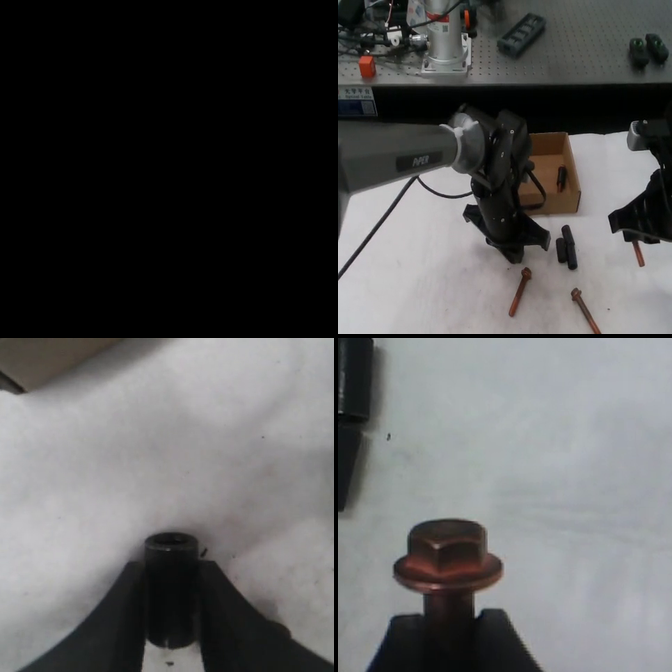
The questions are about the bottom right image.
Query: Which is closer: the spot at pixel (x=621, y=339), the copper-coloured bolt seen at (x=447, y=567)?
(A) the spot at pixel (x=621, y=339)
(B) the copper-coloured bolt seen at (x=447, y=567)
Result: B
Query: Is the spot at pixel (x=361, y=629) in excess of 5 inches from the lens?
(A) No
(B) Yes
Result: B
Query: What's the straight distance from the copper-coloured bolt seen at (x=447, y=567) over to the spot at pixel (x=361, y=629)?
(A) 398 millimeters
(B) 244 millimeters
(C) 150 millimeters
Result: C
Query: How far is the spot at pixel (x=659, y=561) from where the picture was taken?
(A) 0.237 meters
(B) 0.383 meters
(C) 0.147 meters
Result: A
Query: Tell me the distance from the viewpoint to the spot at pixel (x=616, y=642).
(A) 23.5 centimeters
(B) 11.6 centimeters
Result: A
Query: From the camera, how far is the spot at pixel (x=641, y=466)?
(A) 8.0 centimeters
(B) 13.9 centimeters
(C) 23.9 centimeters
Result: C
